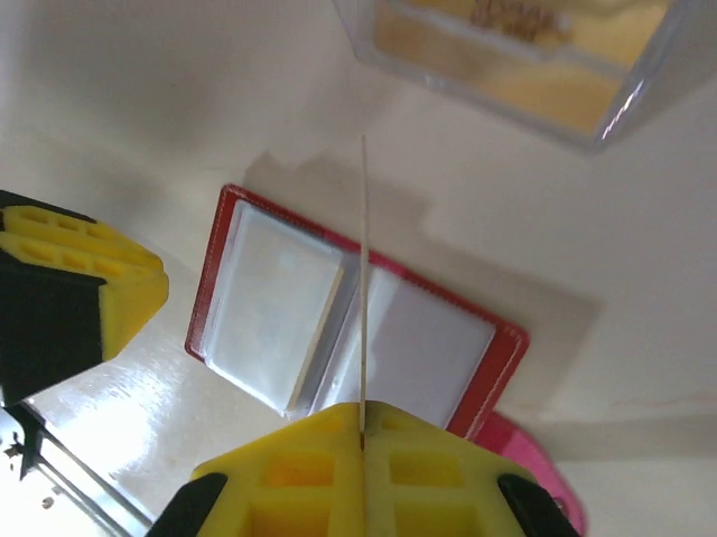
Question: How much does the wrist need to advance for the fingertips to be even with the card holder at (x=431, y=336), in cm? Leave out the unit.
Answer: 9.0

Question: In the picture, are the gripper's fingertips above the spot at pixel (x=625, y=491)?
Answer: yes

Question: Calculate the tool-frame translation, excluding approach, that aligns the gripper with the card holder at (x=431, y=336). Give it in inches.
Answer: right: 1.2, then down: 1.6

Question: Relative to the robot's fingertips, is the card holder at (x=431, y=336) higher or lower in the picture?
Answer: higher

